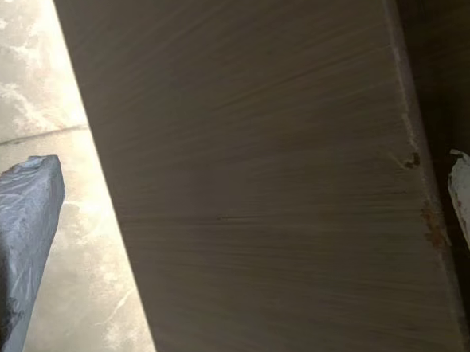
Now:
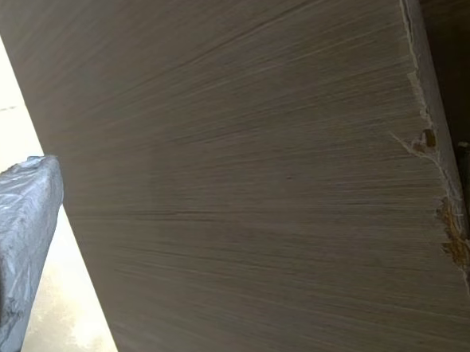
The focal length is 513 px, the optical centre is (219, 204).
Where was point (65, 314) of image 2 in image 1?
[99, 320]
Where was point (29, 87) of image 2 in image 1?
[101, 113]
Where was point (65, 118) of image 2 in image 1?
[134, 139]
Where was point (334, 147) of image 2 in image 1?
[361, 163]
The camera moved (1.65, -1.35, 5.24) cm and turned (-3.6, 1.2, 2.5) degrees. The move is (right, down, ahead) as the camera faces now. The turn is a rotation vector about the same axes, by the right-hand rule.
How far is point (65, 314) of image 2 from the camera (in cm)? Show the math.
Same point in image 1: (99, 320)
Lens distortion: small
With the camera's turn undone = (99, 320) rotated by (3.6, -1.2, -2.5) degrees = (94, 292)
Parallax in x = 94 - 65 = 29 px
Pixels from centre = 94 - 219 = -125 px
Depth = (focal length * move right - pixels from centre * move ahead) / parallax = (513 * 1.65 - (-125) * 5.24) / 29 = (846.45 - (-655)) / 29 = 1501.45 / 29 = 51.8 cm
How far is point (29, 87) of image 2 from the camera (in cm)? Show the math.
Same point in image 1: (101, 113)
Lens distortion: small
With the camera's turn undone = (101, 113) rotated by (3.6, -1.2, -2.5) degrees = (83, 84)
Parallax in x = 83 - 29 = 54 px
Pixels from centre = 83 - 219 = -136 px
Depth = (focal length * move right - pixels from centre * move ahead) / parallax = (513 * 1.65 - (-136) * 5.24) / 54 = (846.45 - (-712.64)) / 54 = 1559.09 / 54 = 28.9 cm
